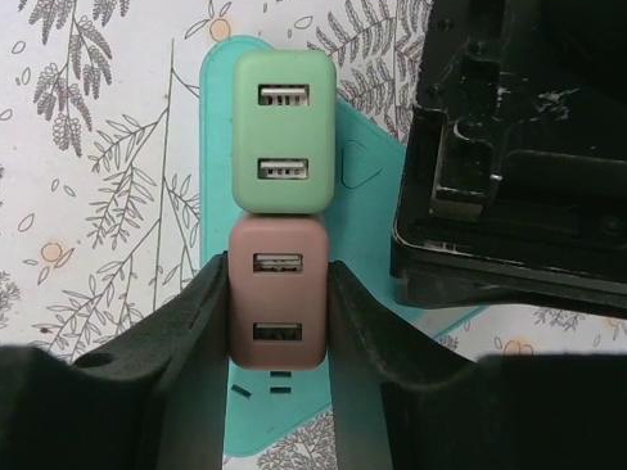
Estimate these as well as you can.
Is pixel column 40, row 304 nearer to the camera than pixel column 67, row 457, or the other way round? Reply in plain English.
Pixel column 67, row 457 is closer to the camera.
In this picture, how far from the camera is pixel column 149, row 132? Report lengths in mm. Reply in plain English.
Depth: 190 millimeters.
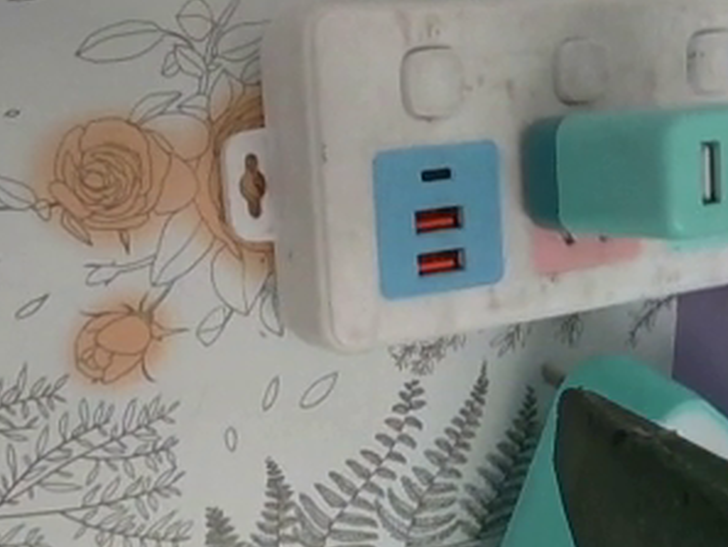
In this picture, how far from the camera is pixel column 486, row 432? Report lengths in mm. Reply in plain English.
Depth: 278 millimeters.
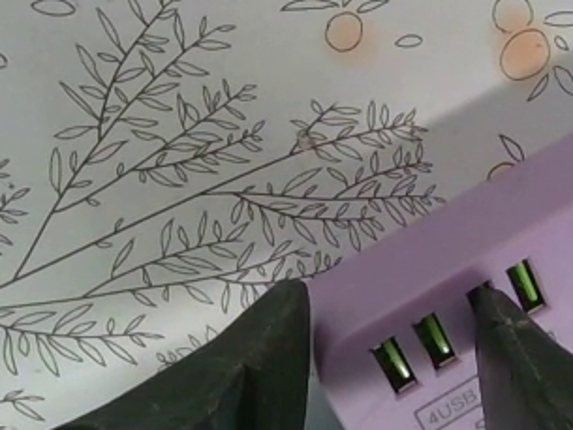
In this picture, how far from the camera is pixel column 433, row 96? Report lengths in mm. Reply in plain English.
Depth: 163 millimeters.
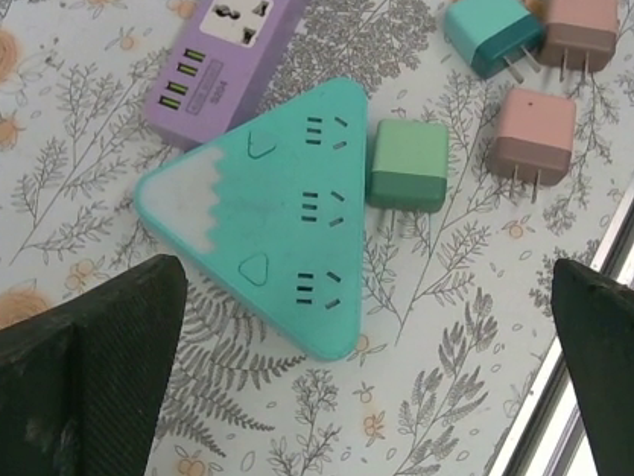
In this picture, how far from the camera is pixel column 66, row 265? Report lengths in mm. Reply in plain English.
Depth: 348 millimeters.
